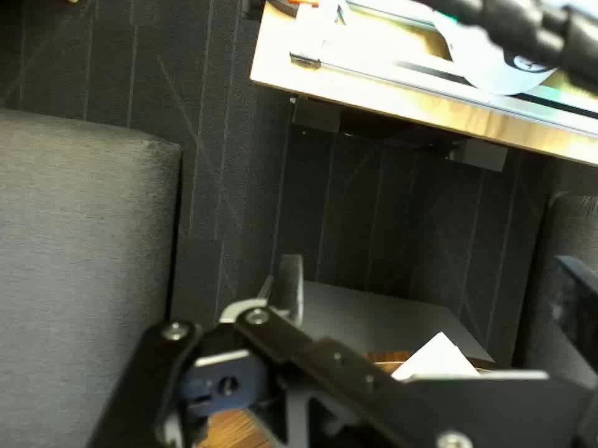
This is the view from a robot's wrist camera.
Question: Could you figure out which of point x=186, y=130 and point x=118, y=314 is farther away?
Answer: point x=186, y=130

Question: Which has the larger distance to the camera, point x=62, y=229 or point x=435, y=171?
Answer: point x=435, y=171

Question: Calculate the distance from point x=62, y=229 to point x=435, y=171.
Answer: 97.2 cm

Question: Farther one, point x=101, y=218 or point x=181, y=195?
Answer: point x=181, y=195

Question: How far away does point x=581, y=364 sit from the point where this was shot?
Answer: 105.5 cm

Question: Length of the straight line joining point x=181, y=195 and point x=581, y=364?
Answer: 118.4 cm

